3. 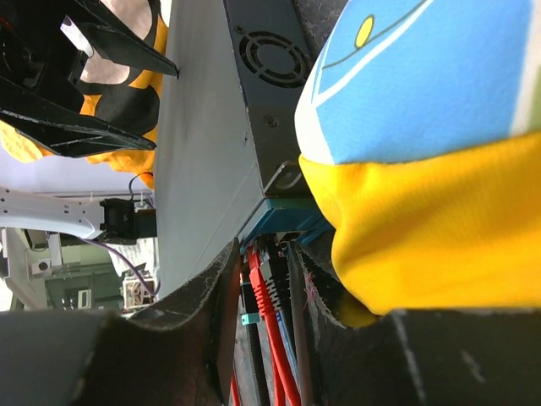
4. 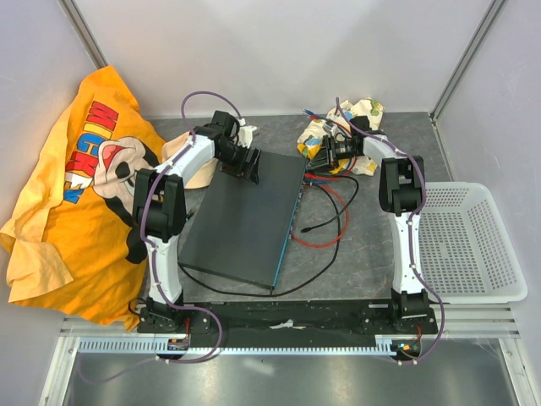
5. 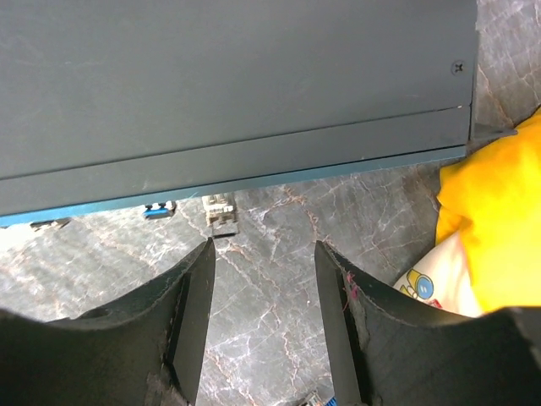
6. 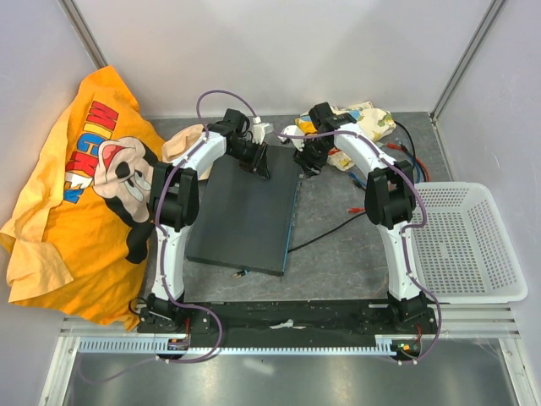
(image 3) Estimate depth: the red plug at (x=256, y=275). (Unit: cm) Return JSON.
{"value_cm": 16.2}
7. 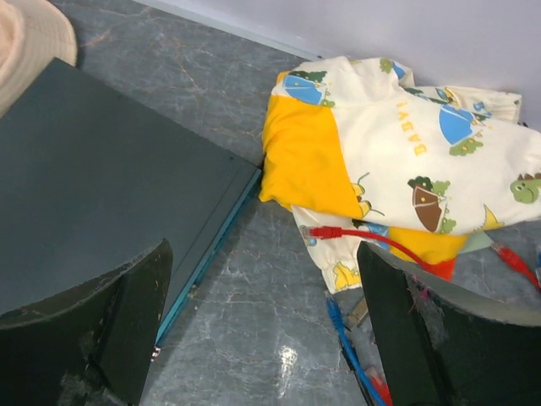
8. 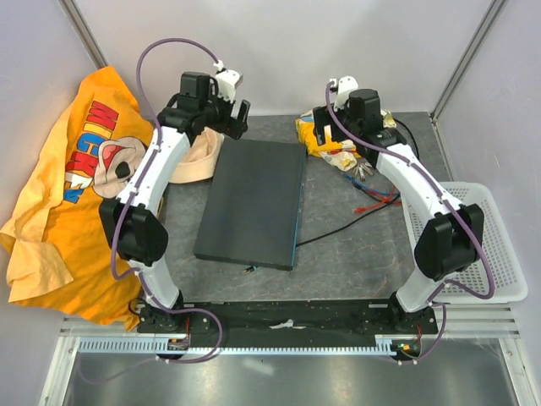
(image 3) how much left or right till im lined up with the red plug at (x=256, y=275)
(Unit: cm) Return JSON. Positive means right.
{"right_cm": -0.4}
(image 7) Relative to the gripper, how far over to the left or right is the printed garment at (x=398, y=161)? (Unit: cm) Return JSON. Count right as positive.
{"right_cm": 14.4}
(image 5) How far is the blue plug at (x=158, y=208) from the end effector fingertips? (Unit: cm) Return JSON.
{"value_cm": 5.2}
